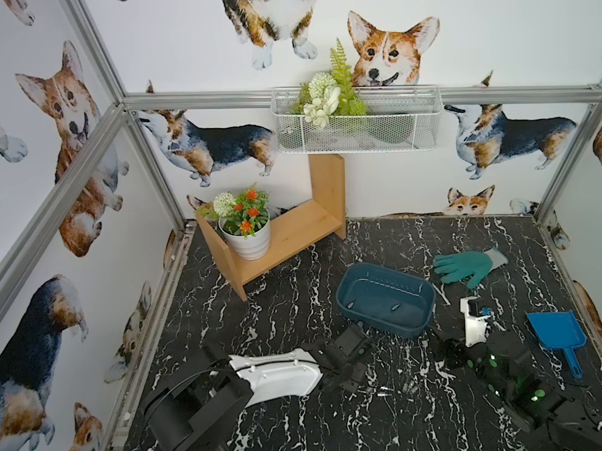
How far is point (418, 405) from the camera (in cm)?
86.5
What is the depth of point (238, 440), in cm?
82.1
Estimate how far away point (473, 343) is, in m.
0.735
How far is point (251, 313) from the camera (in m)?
1.023
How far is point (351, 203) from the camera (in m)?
1.232
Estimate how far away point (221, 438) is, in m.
0.476
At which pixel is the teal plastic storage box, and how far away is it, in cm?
(388, 300), 105.3 cm
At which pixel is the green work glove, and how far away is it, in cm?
(453, 268), 109.8 cm
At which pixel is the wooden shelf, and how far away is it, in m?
(294, 231), 1.138 m
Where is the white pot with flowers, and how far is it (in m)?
(244, 220), 0.941 m
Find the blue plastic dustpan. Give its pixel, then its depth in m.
(556, 330), 0.978 m
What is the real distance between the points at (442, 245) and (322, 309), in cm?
42.7
